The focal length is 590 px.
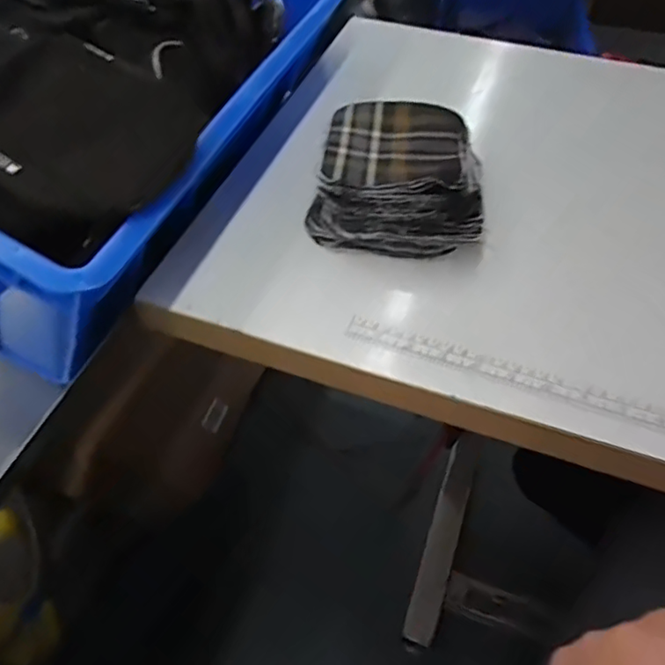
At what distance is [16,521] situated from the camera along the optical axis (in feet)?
2.296

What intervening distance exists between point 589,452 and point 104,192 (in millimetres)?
378

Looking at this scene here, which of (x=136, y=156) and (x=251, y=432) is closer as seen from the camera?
(x=136, y=156)

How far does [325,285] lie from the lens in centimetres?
50.2

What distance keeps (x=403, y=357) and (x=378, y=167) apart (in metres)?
0.165

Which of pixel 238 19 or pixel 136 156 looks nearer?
pixel 136 156

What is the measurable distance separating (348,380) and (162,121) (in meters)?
0.237

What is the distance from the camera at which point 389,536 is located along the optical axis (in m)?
1.121

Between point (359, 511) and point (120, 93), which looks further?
point (359, 511)

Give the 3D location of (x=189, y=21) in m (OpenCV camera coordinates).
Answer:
(-0.143, -0.311, 0.587)

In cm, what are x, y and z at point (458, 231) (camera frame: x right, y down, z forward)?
(10.2, -8.1, 47.4)

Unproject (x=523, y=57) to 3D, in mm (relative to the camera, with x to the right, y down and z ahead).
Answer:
(223, -320, 686)

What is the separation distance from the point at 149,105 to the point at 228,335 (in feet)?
0.592

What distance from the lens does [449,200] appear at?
0.467 m

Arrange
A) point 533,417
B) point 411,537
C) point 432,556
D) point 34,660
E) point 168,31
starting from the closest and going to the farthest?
1. point 533,417
2. point 168,31
3. point 34,660
4. point 432,556
5. point 411,537

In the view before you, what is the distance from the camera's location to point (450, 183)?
1.520 feet

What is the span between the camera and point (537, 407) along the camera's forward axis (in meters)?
0.404

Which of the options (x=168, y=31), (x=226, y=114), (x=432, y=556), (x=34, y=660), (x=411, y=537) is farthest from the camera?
(x=411, y=537)

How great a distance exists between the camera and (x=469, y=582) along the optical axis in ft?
3.168

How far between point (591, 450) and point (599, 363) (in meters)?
0.439

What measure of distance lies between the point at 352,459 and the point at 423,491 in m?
0.145

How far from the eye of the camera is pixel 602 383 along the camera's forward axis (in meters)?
0.807

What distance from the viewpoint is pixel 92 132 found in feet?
1.332
